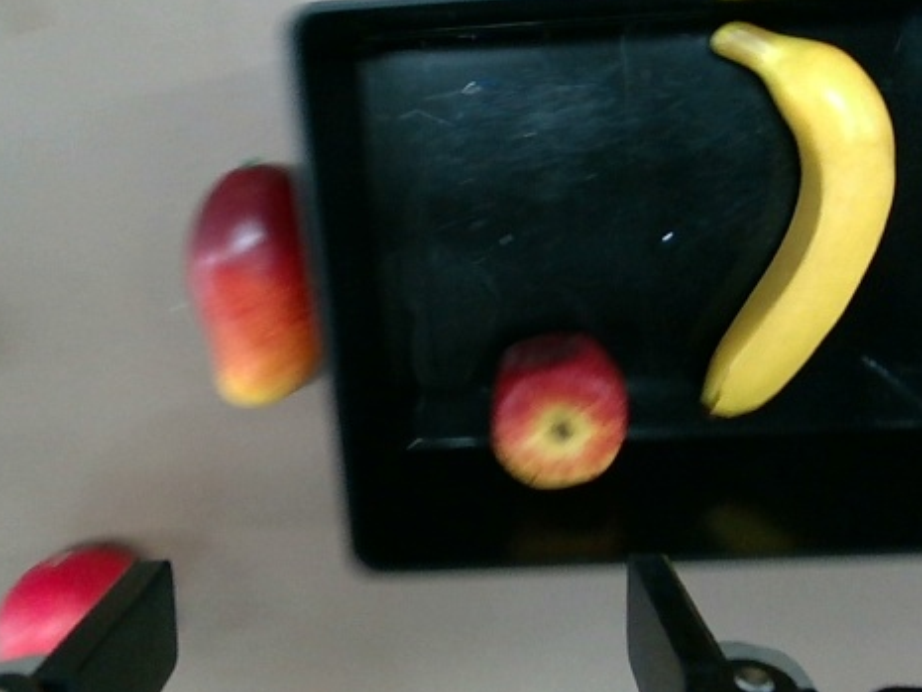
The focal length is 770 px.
camera to the plain red fruit distance pls
(a) 0.255 m
(b) 0.410 m
(b)
Across, is the apple bigger than 0.025 m?
(a) No
(b) Yes
(b)
Estimate how far from the lens the box is.
(a) 0.386 m
(b) 0.194 m
(a)
